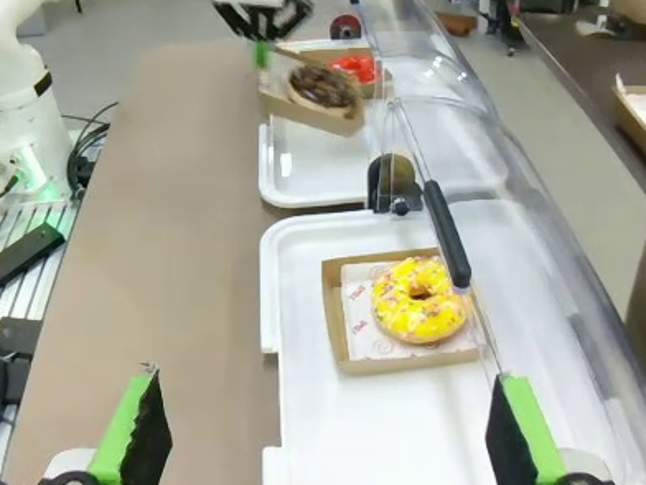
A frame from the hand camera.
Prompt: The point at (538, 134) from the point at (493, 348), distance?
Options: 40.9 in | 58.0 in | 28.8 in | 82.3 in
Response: 82.3 in

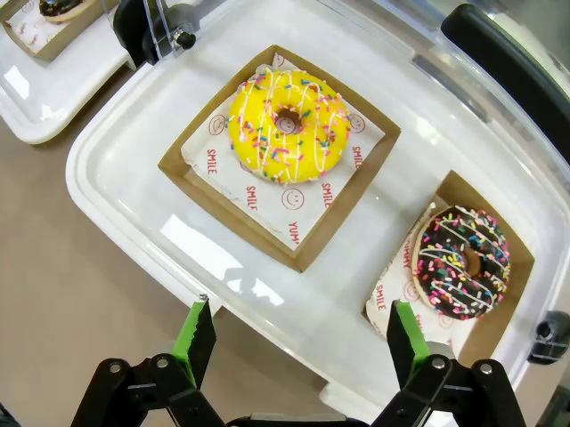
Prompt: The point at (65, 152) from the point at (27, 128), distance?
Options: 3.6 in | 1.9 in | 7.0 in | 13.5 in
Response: 1.9 in

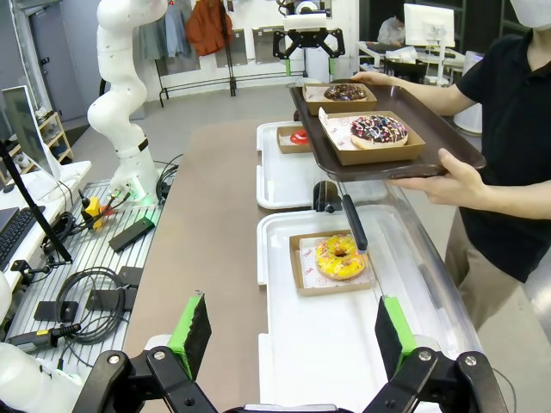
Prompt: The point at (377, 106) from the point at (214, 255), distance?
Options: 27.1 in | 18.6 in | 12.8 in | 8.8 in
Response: 18.6 in

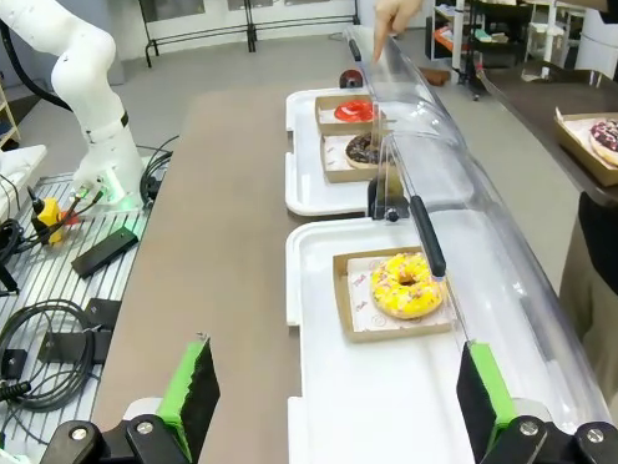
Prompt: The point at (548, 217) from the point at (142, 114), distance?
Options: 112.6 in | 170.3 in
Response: 112.6 in

